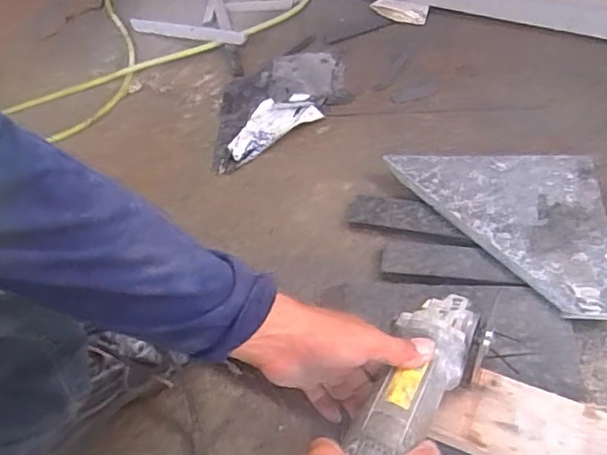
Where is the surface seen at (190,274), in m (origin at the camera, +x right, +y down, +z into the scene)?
(-0.078, 0.032, 0.410)

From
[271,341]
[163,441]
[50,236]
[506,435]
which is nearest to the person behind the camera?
[50,236]

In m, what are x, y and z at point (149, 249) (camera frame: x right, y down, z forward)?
(-0.100, 0.014, 0.386)

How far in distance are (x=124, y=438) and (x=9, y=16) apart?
971 millimetres

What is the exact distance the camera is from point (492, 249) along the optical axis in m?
0.687

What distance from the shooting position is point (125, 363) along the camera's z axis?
23.10 inches

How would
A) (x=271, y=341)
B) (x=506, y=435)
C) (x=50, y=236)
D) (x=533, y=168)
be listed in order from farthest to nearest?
(x=533, y=168) > (x=506, y=435) > (x=271, y=341) > (x=50, y=236)

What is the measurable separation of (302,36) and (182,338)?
76.0cm

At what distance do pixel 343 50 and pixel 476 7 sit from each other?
24.2 centimetres

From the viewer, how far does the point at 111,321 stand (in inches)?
15.81

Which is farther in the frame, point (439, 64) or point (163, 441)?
point (439, 64)

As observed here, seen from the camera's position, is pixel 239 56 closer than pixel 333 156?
No

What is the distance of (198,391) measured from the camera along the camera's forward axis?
65.5cm

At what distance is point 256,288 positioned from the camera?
0.444 metres

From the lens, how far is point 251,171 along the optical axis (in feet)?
2.796

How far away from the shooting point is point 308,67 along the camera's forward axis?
0.976 metres

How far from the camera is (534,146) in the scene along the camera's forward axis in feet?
2.606

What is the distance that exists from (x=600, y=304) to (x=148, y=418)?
506mm

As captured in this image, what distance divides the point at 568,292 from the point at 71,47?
0.987 m

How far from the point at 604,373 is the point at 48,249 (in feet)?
1.842

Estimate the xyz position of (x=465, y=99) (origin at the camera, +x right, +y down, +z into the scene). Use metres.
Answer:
(0.251, -0.199, 0.876)

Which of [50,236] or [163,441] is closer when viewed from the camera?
[50,236]

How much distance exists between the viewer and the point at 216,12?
3.644 ft
